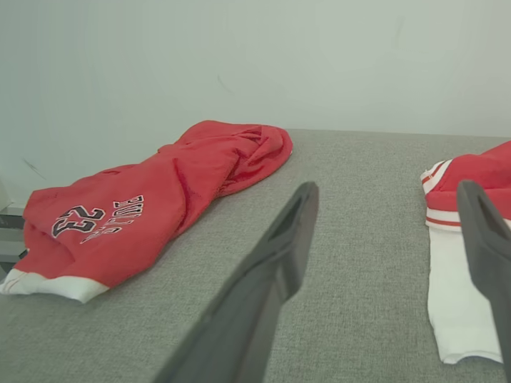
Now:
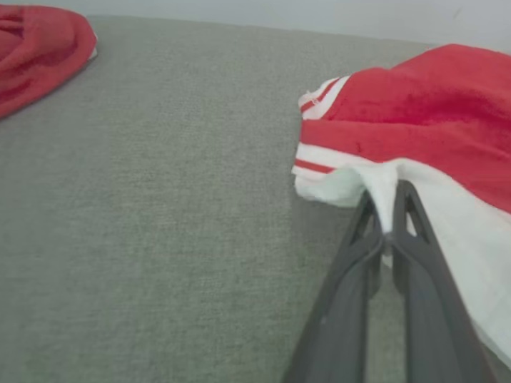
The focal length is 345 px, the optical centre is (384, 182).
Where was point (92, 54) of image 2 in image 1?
[291, 152]
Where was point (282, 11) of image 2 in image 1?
[396, 118]
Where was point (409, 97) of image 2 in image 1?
[491, 173]
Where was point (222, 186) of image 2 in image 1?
[372, 227]
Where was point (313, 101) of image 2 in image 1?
[429, 176]
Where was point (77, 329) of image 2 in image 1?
[303, 292]
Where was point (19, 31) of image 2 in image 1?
[256, 139]
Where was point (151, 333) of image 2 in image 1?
[340, 298]
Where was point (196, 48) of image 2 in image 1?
[348, 147]
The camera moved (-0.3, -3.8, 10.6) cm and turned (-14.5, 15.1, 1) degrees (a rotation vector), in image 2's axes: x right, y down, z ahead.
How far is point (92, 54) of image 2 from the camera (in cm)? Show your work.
In image 1: (291, 152)
Lens distortion: too large to triangulate
Depth by eye ≈ 24.4 cm
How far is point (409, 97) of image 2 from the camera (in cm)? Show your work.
In image 1: (491, 173)
Lens distortion: small
With the camera's turn undone = (491, 173) rotated by (14.5, -15.1, -1) degrees = (398, 84)
Shift in y = 84 − 97 = -13 px
Pixels from centre = 84 − 182 = -98 px
Depth = (focal length × move down − pixels from centre × move ahead) / shift = (345 × (-3.8) − (-98) × 10.6) / (-13) = (-1311 − (-1038.8)) / (-13) = -272.2 / (-13) = 20.9 cm
